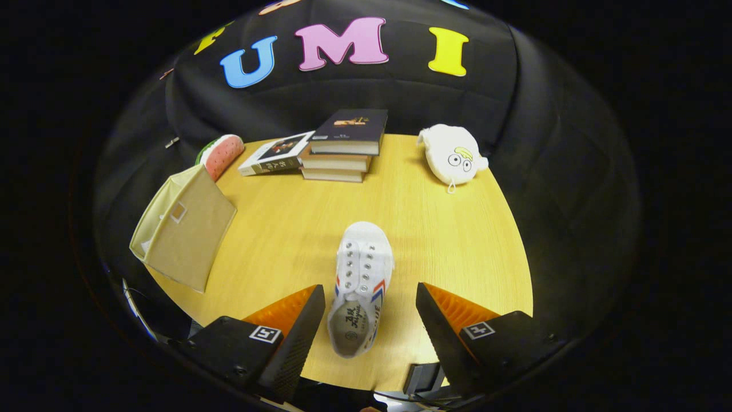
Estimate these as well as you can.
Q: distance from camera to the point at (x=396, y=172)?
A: 480 millimeters
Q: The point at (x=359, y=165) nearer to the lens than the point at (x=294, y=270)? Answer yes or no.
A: no
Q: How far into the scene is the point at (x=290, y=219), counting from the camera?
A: 392 millimeters
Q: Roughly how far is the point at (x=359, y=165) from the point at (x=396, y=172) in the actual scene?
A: 110 millimeters
